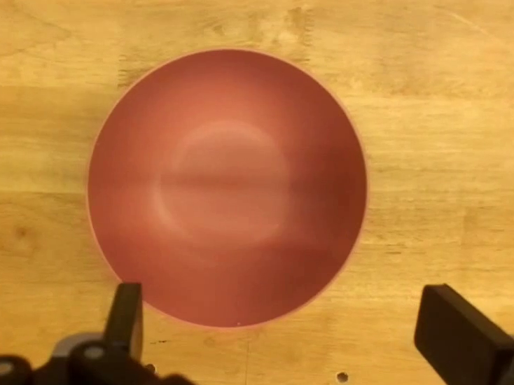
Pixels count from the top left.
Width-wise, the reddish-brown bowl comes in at 171 mm.
